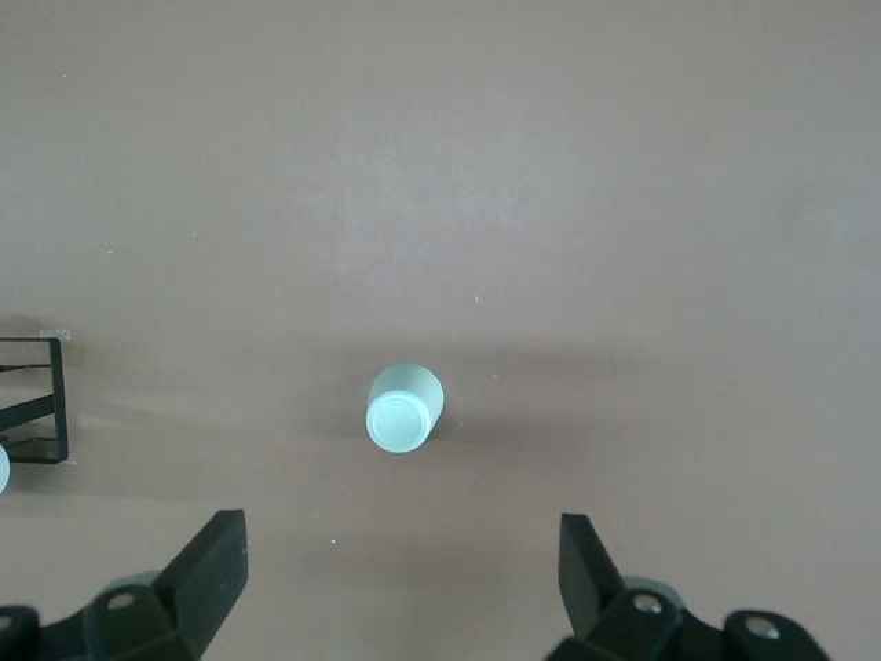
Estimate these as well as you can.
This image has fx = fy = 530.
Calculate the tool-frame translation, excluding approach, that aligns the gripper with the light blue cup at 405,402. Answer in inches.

Left by 0.7 inches, down by 1.3 inches.

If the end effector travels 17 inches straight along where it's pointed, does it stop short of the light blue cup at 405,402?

No.

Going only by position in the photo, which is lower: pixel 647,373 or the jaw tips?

The jaw tips.

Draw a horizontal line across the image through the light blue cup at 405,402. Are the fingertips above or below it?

Below.

